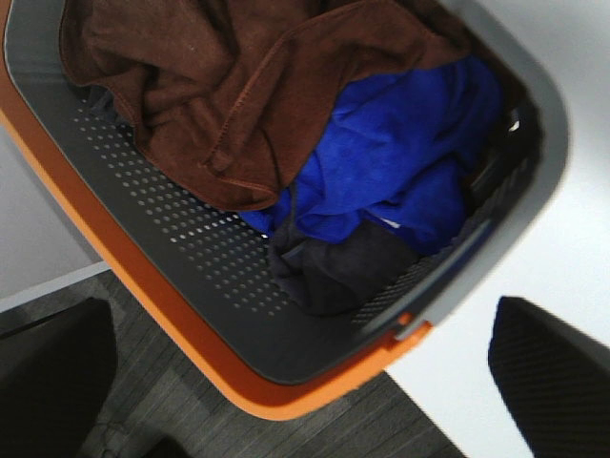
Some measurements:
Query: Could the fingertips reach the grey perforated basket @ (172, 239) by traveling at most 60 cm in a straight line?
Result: yes
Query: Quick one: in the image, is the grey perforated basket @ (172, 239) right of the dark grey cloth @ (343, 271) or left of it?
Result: left
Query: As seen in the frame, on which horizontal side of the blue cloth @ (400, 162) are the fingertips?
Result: left
